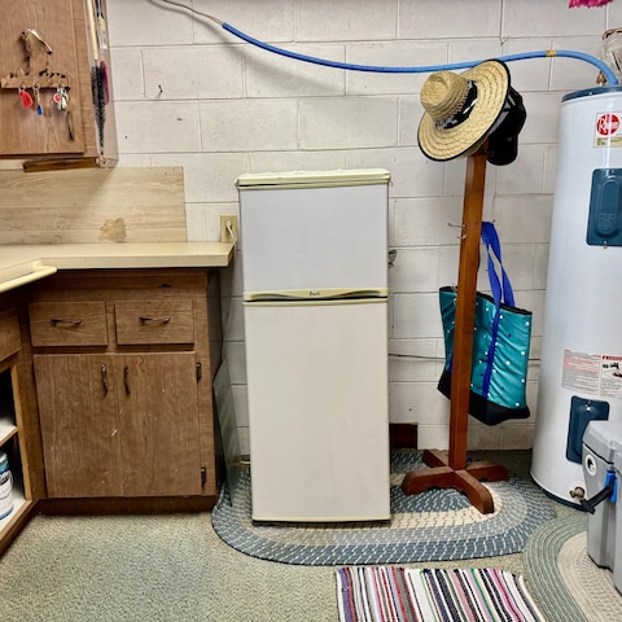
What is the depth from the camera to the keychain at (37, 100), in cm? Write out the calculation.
Opposite edges: (34, 85), (40, 115)
Real span across the line of sight: about 10.8 cm
Apparent span = sqrt((40 - 34)^2 + (115 - 85)^2) = 31 px
Focal length: about 560 px
Distance = focal length * real span / apparent span = 560 * 10.8 / 31 = 195.1 cm
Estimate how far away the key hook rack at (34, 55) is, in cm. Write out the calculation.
Opposite edges: (0, 83), (70, 83)
Real span across the line of sight: about 24.6 cm
Apparent span = 70 - 0 = 70 px
Distance = focal length * real span / apparent span = 560 * 24.6 / 70 = 196.8 cm
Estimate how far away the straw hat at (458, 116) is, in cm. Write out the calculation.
Opposite edges: (450, 70), (450, 160)
Real span across the line of sight: about 28.1 cm
Apparent span = 160 - 70 = 90 px
Distance = focal length * real span / apparent span = 560 * 28.1 / 90 = 174.8 cm
